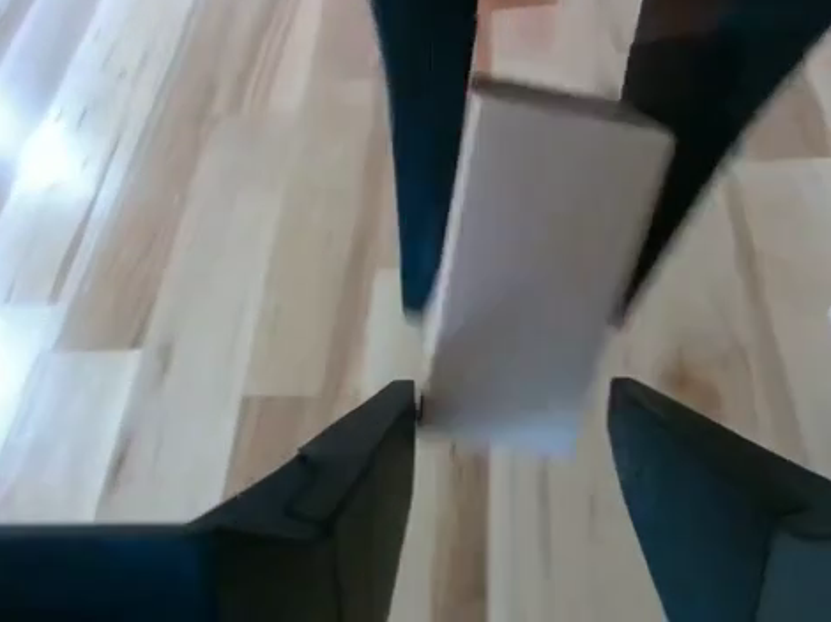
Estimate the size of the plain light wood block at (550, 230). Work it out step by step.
Real size ~ 6.2 cm
Edge pixels: (510, 444), (575, 100)
Size in pixels = sqrt((575 - 510)**2 + (444 - 100)**2) = 350 px
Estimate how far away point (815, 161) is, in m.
0.219
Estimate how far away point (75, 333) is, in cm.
22.6
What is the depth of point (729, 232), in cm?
21.0
